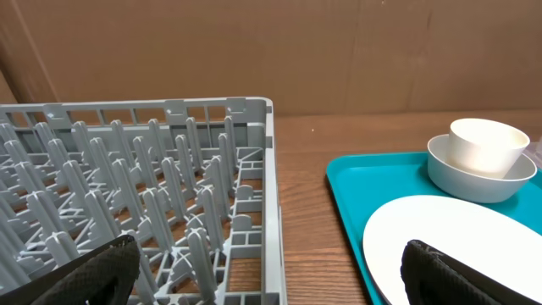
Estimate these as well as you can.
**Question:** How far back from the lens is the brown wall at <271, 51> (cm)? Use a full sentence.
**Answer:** From the viewpoint of this photo, the brown wall at <271, 51> is 55.1 cm away.

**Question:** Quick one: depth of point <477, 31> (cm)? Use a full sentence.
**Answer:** From where the picture was taken, point <477, 31> is about 54.0 cm away.

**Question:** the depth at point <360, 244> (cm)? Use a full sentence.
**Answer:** Seen from the camera, point <360, 244> lies at a depth of 29.5 cm.

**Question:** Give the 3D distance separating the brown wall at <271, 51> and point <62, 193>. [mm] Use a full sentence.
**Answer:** The vector from the brown wall at <271, 51> to point <62, 193> has a length of 425 mm.

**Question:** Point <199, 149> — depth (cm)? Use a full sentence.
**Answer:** The depth of point <199, 149> is 42.0 cm.

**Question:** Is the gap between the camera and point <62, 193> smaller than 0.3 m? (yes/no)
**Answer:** No

